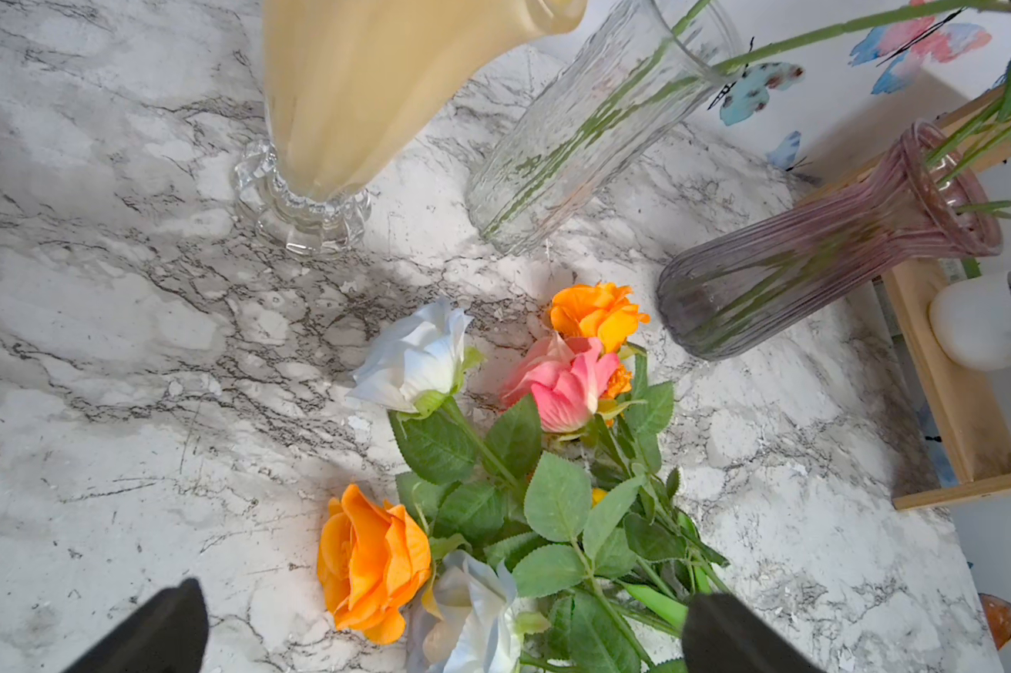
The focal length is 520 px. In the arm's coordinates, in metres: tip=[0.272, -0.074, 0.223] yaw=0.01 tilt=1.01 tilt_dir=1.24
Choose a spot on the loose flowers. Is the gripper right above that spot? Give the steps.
Loose flowers: at (539, 507)
Going straight down, the gripper lands at: (251, 600)
Error right in the picture ~ 0.134 m
Error up in the picture ~ 0.042 m
Picture right, in the arm's axes = (cos(yaw), sin(yaw)) = (cos(0.01), sin(0.01)) = (1.000, 0.010)
Picture up, in the arm's axes = (-sin(yaw), cos(yaw)) = (-0.010, 1.000)
Move = error right * picture right + error up * picture up = 0.134 * (1.000, 0.010) + 0.042 * (-0.010, 1.000) = (0.134, 0.043) m
Goal = tip + move = (0.272, -0.074) + (0.134, 0.043) = (0.406, -0.031) m
Distance to move = sqrt(0.134**2 + 0.043**2) = 0.141 m
Lined up (within 0.02 m)? 0.141 >= 0.02, so no
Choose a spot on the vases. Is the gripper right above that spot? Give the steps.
Vases: at (593, 115)
Going straight down, the gripper lands at: (251, 600)
Error right in the picture ~ 0.139 m
Error up in the picture ~ 0.246 m
Picture right, in the arm's axes = (cos(yaw), sin(yaw)) = (cos(0.01), sin(0.01)) = (1.000, 0.010)
Picture up, in the arm's axes = (-sin(yaw), cos(yaw)) = (-0.010, 1.000)
Move = error right * picture right + error up * picture up = 0.139 * (1.000, 0.010) + 0.246 * (-0.010, 1.000) = (0.137, 0.247) m
Goal = tip + move = (0.272, -0.074) + (0.137, 0.247) = (0.409, 0.173) m
Distance to move = sqrt(0.137**2 + 0.247**2) = 0.282 m
Lined up (within 0.02 m)? 0.282 >= 0.02, so no
